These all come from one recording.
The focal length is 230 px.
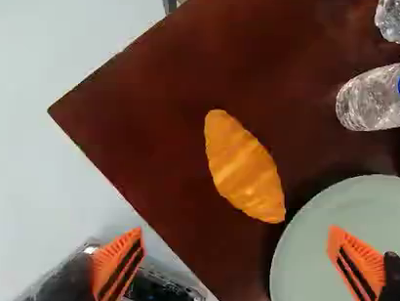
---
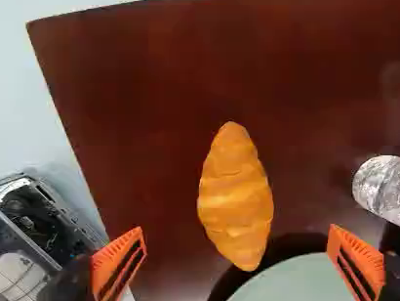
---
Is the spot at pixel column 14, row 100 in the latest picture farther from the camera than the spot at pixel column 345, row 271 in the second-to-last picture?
Yep

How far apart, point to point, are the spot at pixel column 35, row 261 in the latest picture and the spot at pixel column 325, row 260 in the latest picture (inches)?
29.2 inches

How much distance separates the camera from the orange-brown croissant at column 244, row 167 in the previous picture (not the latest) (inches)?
9.2 inches

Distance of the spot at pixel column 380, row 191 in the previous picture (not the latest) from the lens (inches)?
10.3 inches

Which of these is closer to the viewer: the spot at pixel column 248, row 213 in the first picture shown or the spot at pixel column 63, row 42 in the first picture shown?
The spot at pixel column 248, row 213 in the first picture shown

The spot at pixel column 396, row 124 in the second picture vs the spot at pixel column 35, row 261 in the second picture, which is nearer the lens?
The spot at pixel column 396, row 124 in the second picture

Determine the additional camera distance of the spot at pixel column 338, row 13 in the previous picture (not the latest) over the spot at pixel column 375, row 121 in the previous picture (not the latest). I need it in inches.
2.2 inches

